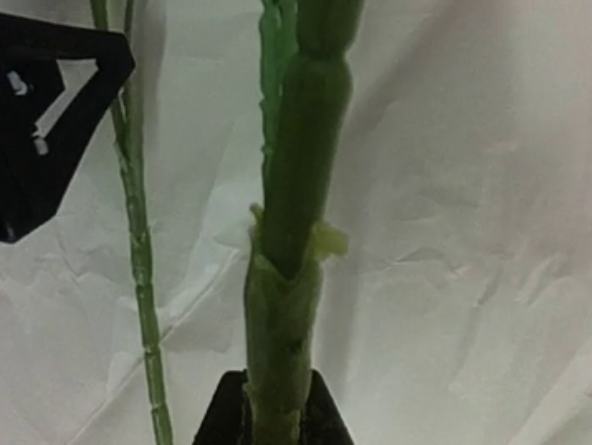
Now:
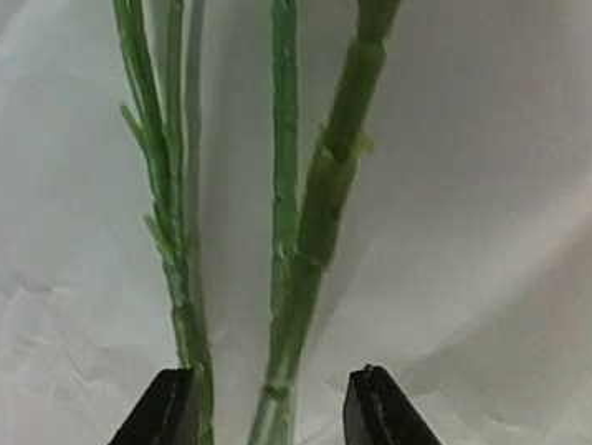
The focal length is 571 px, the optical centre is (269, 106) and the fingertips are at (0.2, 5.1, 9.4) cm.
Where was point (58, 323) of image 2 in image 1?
[60, 241]
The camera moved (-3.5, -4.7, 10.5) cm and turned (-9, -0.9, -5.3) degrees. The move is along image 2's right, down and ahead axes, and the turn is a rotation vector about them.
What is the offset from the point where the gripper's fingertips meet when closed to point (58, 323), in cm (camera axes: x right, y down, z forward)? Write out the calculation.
Same point in image 1: (60, 241)
Lens distortion: noticeable, but triangulation still works here
With the camera's turn undone = (60, 241) rotated by (9, 0.9, 5.3) degrees = (67, 130)
Shift in y = 130 − 323 = -193 px
Pixels from centre = 130 − 106 = 24 px
Depth = (focal length × move down − pixels from centre × move ahead) ÷ shift = (571 × (-4.7) − 24 × 10.5) ÷ (-193) = (-2683.7 − 252) ÷ (-193) = -2935.7 ÷ (-193) = 15.2 cm
Right of the camera ≈ -6.2 cm
Down from the camera ≈ 6.4 cm
From the fingertips = (right, down, depth) − fingertips = (-6.2, 6.4, 15.2) − (0.2, 5.1, 9.4) = (-6.4, 1.3, 5.8) cm
If I closed now, would that point be between the fingertips? no
